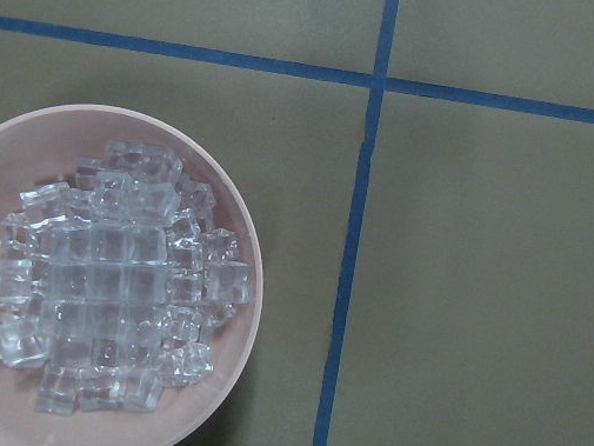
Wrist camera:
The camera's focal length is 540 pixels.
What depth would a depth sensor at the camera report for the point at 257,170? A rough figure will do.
16 inches

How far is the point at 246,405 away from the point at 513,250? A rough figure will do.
9 inches

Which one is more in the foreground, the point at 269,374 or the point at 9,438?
The point at 9,438

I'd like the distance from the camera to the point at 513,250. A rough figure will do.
16 inches

